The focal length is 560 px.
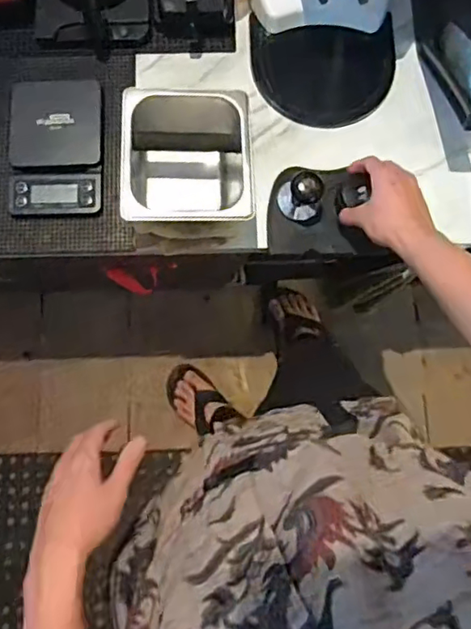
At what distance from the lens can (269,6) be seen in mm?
740

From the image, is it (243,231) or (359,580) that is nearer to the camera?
(359,580)

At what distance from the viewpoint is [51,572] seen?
0.509 m

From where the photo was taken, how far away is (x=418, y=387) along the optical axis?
151.1cm

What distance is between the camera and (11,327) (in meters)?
1.455

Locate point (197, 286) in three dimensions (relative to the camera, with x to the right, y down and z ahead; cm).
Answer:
(-9.9, -8.1, 142.1)

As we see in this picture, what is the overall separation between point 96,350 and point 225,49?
91.4cm

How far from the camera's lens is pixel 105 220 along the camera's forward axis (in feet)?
2.415

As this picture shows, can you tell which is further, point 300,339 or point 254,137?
point 300,339

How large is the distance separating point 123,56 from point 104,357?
0.873 metres

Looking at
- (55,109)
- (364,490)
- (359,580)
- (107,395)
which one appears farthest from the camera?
(107,395)

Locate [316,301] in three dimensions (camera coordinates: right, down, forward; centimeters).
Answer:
(20.6, -4.7, 150.5)

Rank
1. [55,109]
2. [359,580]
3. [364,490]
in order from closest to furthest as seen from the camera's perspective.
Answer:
[359,580] < [364,490] < [55,109]

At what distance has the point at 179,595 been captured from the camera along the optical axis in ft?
1.322

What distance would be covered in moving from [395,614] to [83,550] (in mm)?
309

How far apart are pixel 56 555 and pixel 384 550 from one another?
0.295m

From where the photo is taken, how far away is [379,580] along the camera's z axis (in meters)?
0.334

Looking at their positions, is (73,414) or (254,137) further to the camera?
(73,414)

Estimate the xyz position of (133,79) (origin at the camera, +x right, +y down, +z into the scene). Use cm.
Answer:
(-15.1, -34.5, 75.7)

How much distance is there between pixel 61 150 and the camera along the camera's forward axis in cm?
71.7

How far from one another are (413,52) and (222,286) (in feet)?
2.550

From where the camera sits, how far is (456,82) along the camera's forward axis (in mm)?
708

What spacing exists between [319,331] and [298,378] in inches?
5.19
